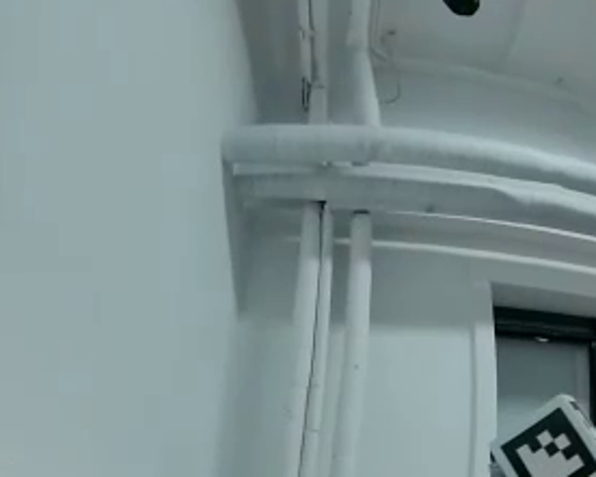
Farther one, the spot at pixel column 147, row 260 or the spot at pixel column 502, row 247?
1) the spot at pixel column 502, row 247
2) the spot at pixel column 147, row 260
1) the spot at pixel column 502, row 247
Say the depth of the spot at pixel column 426, row 147.
1) 113 centimeters
2) 67 centimeters
3) 193 centimeters
4) 39 centimeters
1) 113 centimeters
The spot at pixel column 299, row 357 — depth?
1) 236 centimeters
2) 109 centimeters
3) 510 centimeters
4) 50 centimeters
2) 109 centimeters
Seen from the camera, which is farther off, the spot at pixel column 173, row 162 or the spot at pixel column 7, row 409?
1) the spot at pixel column 7, row 409
2) the spot at pixel column 173, row 162
2) the spot at pixel column 173, row 162
Distance from camera to the spot at pixel column 163, row 106: does it exceed 40 centimeters?
1) Yes
2) No
1) Yes
Measure the straight-line distance from the spot at pixel column 299, row 357 to the spot at pixel column 426, row 147.
1) 399 centimeters
2) 870 centimeters
3) 84 centimeters
4) 183 centimeters
3) 84 centimeters
